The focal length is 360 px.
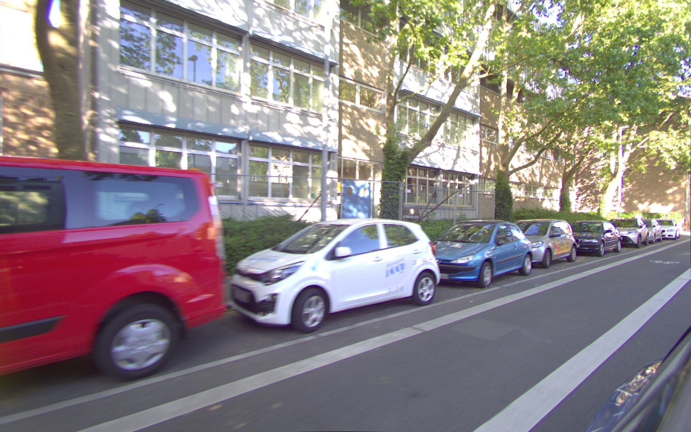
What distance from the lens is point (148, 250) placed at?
3.43 metres

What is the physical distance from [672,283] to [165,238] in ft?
33.2

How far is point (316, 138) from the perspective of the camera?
15.5 metres

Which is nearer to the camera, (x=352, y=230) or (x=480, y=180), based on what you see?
(x=352, y=230)

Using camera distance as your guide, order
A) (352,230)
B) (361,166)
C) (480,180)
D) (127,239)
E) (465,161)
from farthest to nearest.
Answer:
(480,180), (465,161), (361,166), (352,230), (127,239)

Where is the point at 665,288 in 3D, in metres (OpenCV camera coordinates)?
(6.77, 1.53, 7.44)

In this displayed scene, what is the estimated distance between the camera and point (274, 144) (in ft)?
47.2

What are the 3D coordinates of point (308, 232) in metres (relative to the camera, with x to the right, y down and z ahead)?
(-0.52, 0.32, 5.79)

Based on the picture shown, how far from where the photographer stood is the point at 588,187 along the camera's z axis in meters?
42.9

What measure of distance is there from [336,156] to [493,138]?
1778 cm

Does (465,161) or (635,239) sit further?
(465,161)

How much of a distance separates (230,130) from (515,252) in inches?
386

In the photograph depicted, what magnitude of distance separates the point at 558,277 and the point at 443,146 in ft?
46.0

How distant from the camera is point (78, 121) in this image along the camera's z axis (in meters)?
7.07

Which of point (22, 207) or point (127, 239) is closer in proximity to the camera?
point (22, 207)

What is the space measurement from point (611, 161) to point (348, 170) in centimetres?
3660

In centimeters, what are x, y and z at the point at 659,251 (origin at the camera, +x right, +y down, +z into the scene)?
(1354, 162, 1517)

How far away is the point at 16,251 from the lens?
2.78m

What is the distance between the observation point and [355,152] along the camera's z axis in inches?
703

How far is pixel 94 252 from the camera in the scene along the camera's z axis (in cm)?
314

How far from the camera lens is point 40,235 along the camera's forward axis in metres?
2.89

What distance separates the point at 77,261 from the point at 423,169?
2086cm

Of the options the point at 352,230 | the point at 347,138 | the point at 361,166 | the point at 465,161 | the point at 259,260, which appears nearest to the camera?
the point at 259,260
